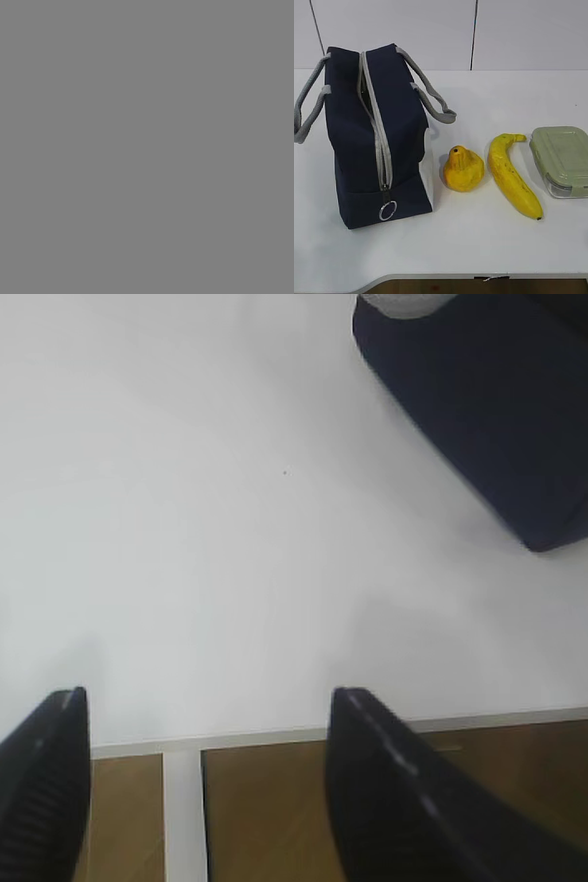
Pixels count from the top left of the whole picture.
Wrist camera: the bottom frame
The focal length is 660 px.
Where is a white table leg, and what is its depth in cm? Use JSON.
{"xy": [184, 827], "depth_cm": 84.2}
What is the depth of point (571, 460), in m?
0.326
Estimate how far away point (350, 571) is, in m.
0.404
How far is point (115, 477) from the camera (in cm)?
46.3
